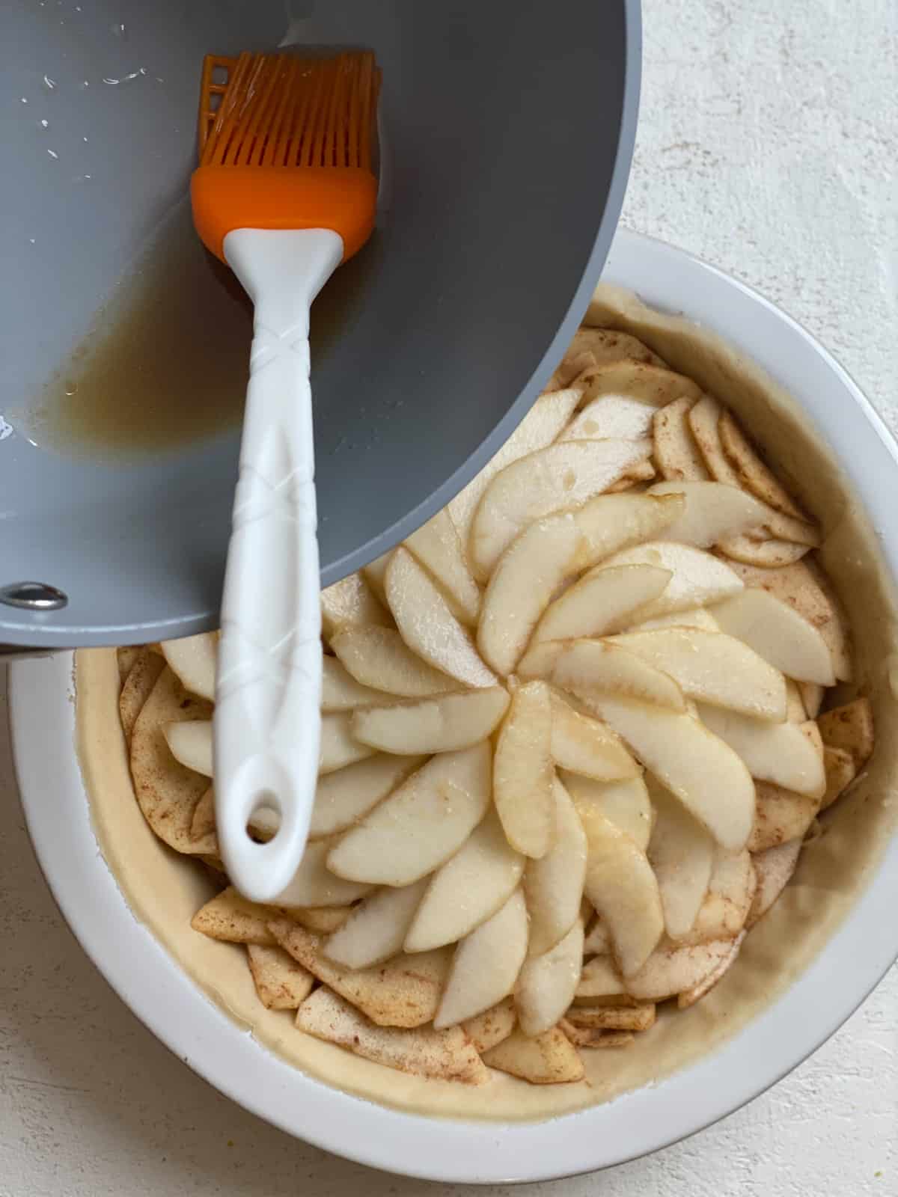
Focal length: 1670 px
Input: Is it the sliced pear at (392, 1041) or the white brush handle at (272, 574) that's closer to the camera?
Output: the white brush handle
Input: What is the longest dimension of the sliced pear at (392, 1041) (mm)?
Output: 55mm
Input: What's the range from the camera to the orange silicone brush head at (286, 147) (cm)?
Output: 38.1cm
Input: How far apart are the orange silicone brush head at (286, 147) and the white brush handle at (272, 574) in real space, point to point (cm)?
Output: 11.5cm
